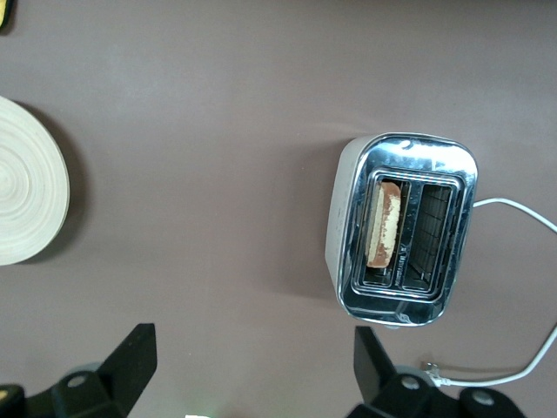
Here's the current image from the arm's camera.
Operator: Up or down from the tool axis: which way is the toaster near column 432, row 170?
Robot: up
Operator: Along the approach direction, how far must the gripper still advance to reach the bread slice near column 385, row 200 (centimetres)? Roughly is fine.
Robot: approximately 23 centimetres
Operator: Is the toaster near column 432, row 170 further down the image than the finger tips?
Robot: no
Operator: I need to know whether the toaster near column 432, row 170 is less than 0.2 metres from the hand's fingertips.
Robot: no
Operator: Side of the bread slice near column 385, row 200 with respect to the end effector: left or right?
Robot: right
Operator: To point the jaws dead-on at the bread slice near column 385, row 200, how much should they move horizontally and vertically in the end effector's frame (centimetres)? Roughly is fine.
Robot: right 13 centimetres, up 4 centimetres
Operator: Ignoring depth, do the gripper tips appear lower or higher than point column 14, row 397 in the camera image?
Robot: higher
